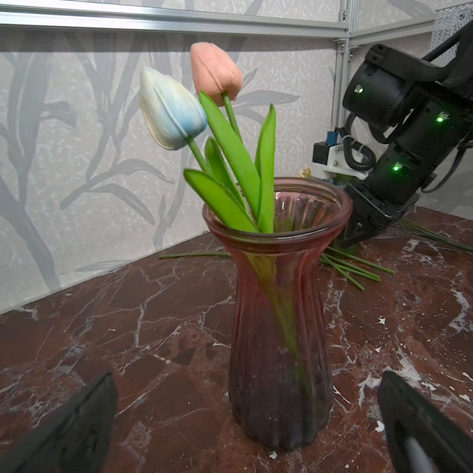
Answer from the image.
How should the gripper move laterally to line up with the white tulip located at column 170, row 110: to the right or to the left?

Left.

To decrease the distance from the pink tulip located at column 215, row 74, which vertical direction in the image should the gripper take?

Up.

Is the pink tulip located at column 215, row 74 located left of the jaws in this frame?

Yes.

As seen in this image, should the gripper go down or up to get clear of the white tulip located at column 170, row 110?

Down.

